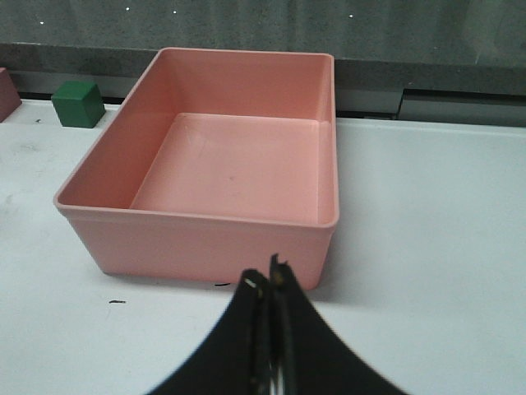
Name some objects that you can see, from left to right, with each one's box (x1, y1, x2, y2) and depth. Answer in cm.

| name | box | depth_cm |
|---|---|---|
| green cube | [51, 81, 105, 128] | 57.6 |
| pink plastic bin | [54, 48, 339, 289] | 53.2 |

